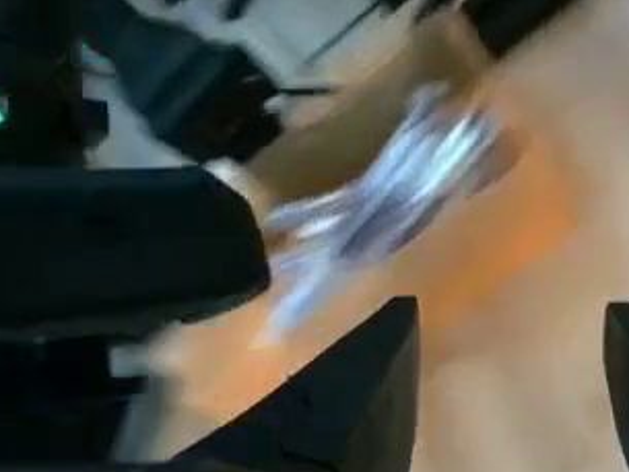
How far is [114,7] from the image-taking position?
459 mm

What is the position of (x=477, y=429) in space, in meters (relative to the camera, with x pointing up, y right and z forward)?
(-0.098, 0.082, 0.331)

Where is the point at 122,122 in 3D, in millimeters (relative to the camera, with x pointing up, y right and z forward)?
(74, -121, 465)

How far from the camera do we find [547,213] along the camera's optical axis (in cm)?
34.0

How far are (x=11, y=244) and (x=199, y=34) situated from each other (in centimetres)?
39.3

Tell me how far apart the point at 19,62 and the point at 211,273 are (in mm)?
97

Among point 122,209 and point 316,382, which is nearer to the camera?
point 316,382

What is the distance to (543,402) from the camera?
1.020 feet

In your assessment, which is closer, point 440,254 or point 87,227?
point 87,227

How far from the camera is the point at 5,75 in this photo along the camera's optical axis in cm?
17.9

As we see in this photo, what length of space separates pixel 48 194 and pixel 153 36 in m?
0.378

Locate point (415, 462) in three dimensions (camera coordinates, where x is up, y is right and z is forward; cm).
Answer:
(-11.8, 5.3, 34.8)

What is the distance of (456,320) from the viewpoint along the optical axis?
378mm

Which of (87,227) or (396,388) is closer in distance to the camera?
(396,388)

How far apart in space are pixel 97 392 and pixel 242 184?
36.1 cm

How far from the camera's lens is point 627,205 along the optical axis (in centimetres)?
33.4

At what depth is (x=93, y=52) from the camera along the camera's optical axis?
45.8 cm

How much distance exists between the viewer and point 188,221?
0.120 m

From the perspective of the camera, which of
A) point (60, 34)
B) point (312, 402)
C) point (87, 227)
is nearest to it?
point (312, 402)

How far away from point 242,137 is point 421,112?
0.141m

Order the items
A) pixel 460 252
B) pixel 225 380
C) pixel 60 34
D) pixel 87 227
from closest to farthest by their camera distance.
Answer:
pixel 87 227, pixel 60 34, pixel 460 252, pixel 225 380

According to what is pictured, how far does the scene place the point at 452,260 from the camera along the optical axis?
35.5 centimetres

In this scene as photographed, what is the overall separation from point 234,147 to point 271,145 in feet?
0.089
